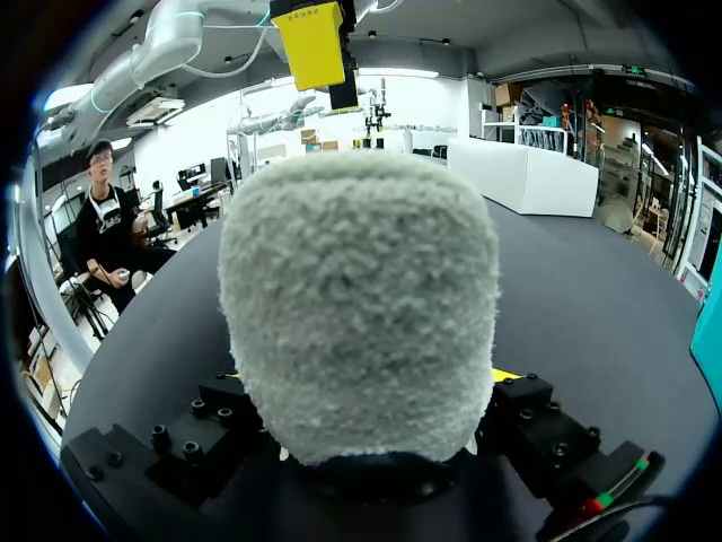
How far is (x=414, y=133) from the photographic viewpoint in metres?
3.443

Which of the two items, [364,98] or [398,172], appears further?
[364,98]

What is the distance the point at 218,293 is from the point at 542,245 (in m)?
0.423

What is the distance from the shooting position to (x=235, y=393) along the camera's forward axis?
61 millimetres

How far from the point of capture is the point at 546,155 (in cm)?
33.2

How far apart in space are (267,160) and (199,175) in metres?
1.766

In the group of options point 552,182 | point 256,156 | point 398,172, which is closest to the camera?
point 398,172

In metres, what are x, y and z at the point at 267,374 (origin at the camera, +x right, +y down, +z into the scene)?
(-0.025, 0.022, 0.048)

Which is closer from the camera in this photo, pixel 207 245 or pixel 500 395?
pixel 500 395

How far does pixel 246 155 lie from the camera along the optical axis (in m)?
1.560

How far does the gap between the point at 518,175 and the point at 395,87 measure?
4438 mm

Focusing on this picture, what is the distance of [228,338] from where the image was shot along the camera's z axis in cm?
16.0

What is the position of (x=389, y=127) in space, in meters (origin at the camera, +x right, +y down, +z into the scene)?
(0.208, -2.511, 3.374)

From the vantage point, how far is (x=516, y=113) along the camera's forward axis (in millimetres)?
2691

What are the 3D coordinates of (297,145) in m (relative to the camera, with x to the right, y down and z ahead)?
(-1.458, -2.422, 3.663)

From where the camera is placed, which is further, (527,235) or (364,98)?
(364,98)

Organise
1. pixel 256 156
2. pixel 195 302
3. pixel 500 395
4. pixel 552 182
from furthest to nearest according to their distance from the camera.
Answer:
pixel 256 156 → pixel 552 182 → pixel 195 302 → pixel 500 395

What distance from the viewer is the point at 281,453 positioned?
0.062 metres

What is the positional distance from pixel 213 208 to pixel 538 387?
4.198 metres

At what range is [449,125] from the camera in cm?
371.6

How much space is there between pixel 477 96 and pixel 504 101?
665 mm

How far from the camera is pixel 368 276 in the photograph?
0.041 m

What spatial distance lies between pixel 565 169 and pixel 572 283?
0.340m
